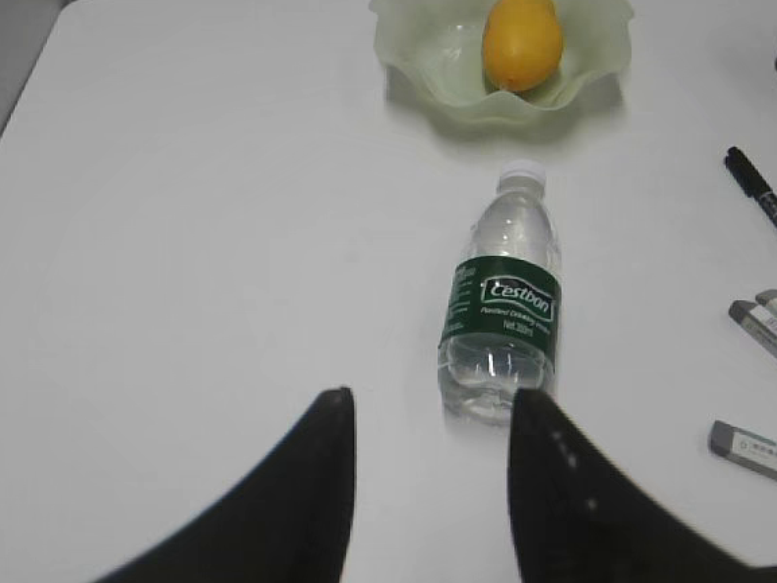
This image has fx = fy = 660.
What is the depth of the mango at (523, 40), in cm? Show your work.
True size: about 6.1 cm
Edges: (484, 40), (562, 40)
Size in pixels = 562 - 484 = 78 px
Distance = focal length * true size / size in pixels = 660 * 6.1 / 78 = 51.6 cm
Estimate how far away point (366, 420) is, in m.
0.371
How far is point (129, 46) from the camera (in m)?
0.600
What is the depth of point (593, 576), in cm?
7.0
